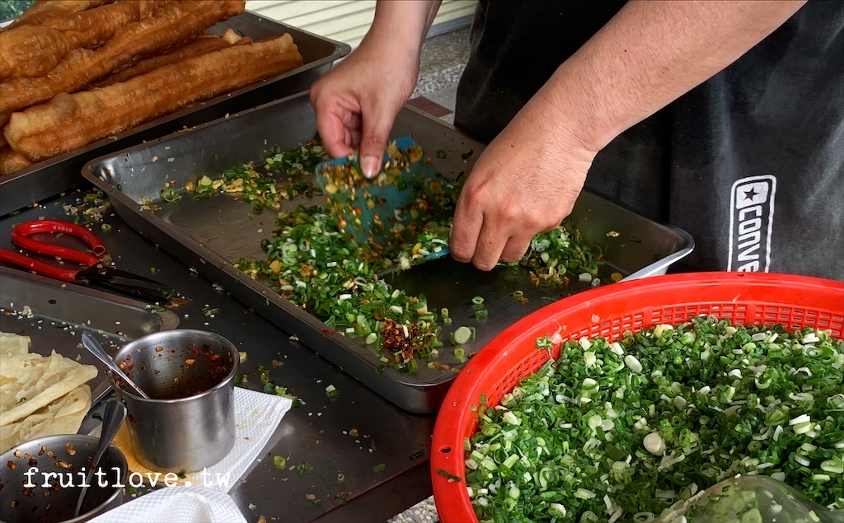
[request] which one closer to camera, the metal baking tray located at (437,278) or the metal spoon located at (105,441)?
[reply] the metal spoon
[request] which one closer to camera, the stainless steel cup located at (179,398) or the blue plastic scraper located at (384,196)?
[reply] the stainless steel cup
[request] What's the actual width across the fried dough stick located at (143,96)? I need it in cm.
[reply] 4.1 cm
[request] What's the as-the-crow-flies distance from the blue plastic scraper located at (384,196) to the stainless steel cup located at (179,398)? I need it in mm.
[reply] 310 mm
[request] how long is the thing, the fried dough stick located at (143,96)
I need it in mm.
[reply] 276 mm
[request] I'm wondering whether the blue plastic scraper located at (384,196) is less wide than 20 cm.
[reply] yep
